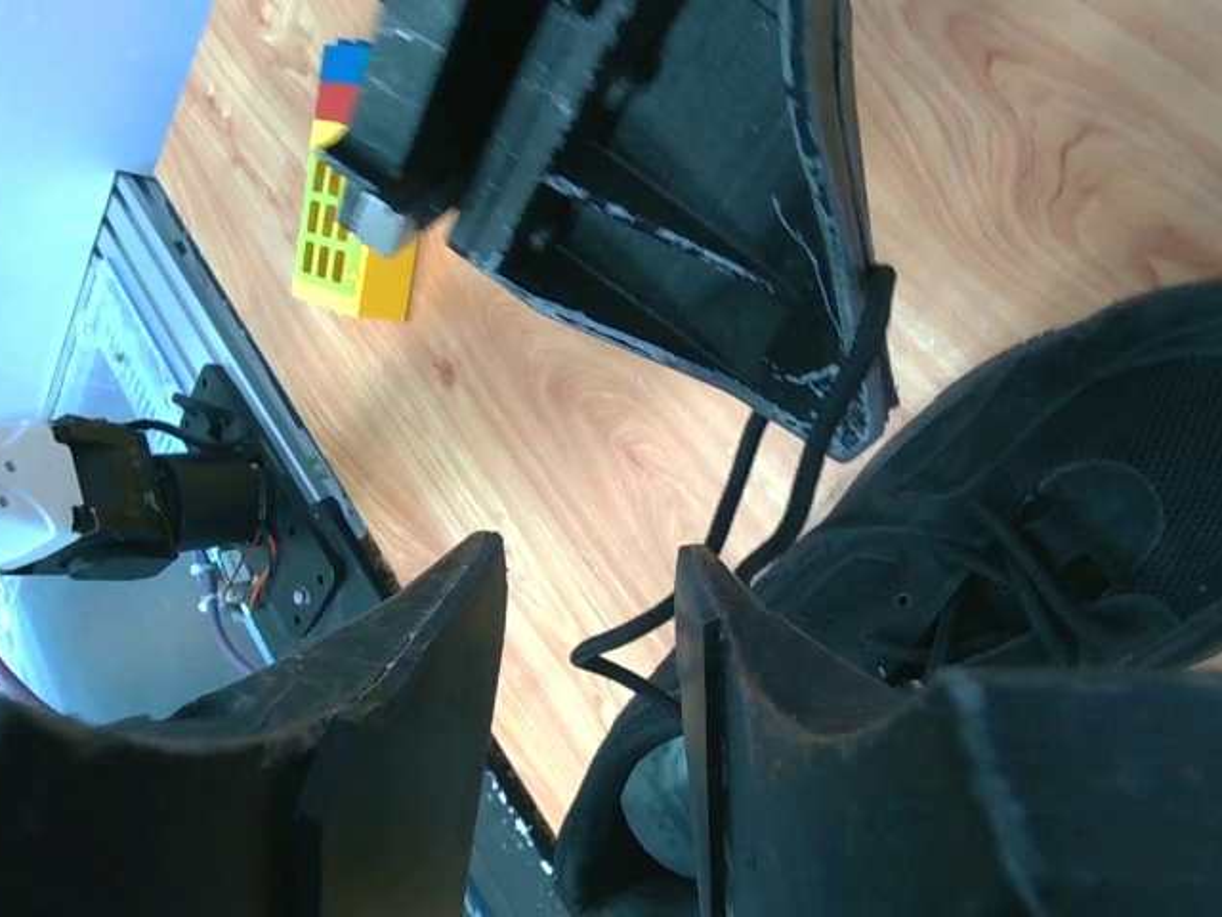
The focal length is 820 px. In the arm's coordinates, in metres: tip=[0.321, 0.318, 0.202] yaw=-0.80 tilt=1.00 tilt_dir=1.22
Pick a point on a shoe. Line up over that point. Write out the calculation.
Shoe: at (1119, 497)
Spot straight below the gripper: (837, 505)
Gap right in the picture ≈ 0.076 m
Gap up in the picture ≈ 0.005 m
Picture right, in the arm's axes = (cos(yaw), sin(yaw)) = (cos(-0.80), sin(-0.80)) = (0.697, -0.717)
Picture up, in the arm's axes = (-sin(yaw), cos(yaw)) = (0.717, 0.697)
Move = gap right × picture right + gap up × picture up = 0.076 × (0.697, -0.717) + 0.005 × (0.717, 0.697) = (0.057, -0.051) m
New position = tip + move = (0.321, 0.318) + (0.057, -0.051) = (0.378, 0.267) m
Length of the move = √(0.057² + (-0.051)²) = 0.076 m
Lined up before moving (within 0.02 m)? 0.076 ≥ 0.02, so no
